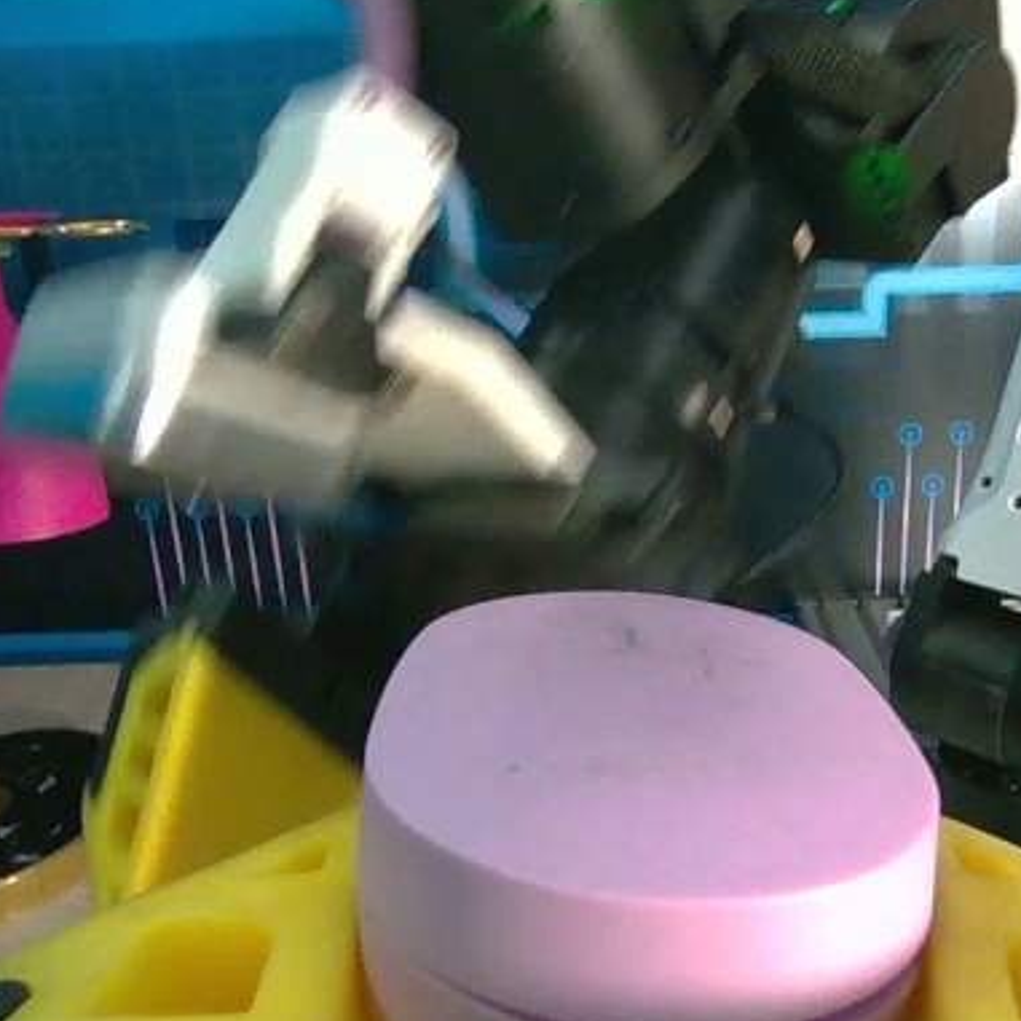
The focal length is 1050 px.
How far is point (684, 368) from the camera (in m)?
0.21
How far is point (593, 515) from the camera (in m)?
0.17
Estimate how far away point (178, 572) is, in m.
0.78
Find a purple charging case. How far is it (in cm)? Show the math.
Pixel: (649, 821)
Opposite edges: (360, 866), (933, 866)
Size in pixels = 933 - 360 = 573 px
Real size: about 3.8 cm
Distance = focal length * real size / size in pixels = 1050 * 3.8 / 573 = 7.0 cm
